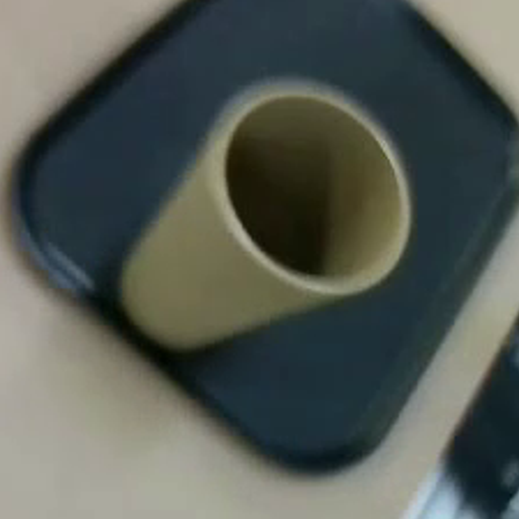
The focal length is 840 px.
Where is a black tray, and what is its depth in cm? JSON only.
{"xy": [312, 386], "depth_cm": 48.2}
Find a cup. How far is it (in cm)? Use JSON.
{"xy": [287, 217], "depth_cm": 40.2}
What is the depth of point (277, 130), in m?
0.346
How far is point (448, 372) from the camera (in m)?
0.524
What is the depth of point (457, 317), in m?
0.523
